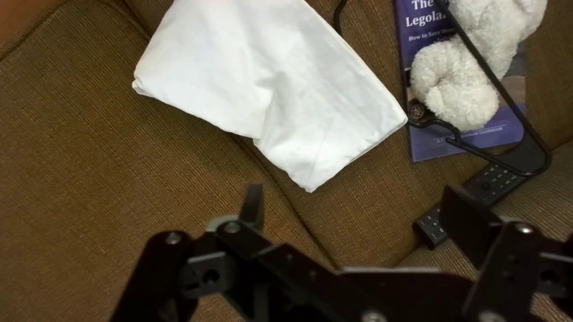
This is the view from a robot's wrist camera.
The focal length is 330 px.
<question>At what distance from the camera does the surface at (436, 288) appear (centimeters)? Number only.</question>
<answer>8.9</answer>
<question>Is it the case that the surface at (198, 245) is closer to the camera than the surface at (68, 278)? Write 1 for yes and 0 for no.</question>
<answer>1</answer>
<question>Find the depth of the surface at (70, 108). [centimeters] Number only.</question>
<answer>43.3</answer>
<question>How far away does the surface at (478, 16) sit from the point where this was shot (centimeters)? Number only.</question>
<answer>34.4</answer>
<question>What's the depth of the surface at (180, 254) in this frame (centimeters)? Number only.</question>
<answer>9.9</answer>
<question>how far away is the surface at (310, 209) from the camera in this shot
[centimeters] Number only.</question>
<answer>48.5</answer>
